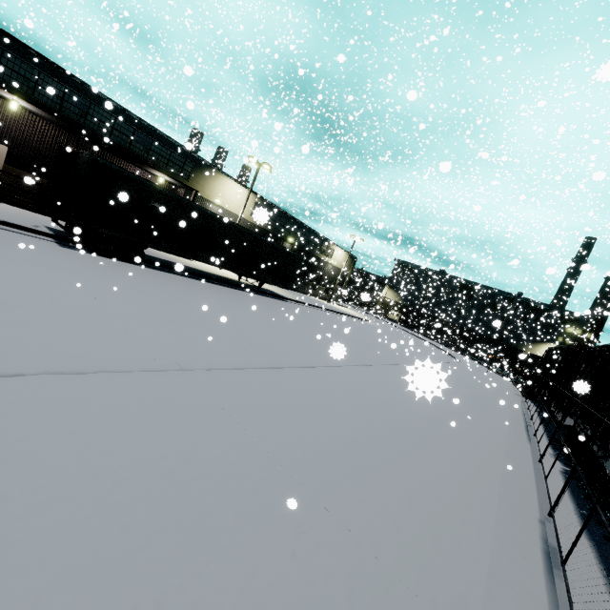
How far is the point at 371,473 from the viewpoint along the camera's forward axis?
15.4 feet

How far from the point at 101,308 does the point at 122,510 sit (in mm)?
6346

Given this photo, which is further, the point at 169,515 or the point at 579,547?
the point at 579,547

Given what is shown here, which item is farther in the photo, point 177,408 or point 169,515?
point 177,408

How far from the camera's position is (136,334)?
6.94 meters

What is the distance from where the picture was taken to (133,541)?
2398 millimetres

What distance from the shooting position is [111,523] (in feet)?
8.09

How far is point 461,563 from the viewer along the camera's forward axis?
361 cm

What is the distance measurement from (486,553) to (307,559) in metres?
2.71

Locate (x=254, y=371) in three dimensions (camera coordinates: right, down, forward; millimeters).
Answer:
(-1146, 1489, 6855)

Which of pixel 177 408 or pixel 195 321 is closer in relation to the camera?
pixel 177 408

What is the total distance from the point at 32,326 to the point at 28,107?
61.0 feet

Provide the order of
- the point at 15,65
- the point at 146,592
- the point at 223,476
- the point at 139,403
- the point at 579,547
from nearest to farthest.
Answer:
1. the point at 146,592
2. the point at 223,476
3. the point at 139,403
4. the point at 579,547
5. the point at 15,65

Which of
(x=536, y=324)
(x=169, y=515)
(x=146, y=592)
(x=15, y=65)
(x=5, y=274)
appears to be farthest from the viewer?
(x=536, y=324)

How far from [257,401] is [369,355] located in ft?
37.5

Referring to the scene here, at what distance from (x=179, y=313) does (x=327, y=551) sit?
8.38 meters

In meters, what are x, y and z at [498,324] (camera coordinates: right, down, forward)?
(4.56, 0.46, 7.18)

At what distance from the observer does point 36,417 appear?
3182 mm

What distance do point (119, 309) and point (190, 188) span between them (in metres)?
17.5

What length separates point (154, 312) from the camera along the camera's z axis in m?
8.97

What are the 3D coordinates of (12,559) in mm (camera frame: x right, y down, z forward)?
(-1915, 1671, 1999)

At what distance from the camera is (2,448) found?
8.95 feet

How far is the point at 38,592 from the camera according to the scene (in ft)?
6.23
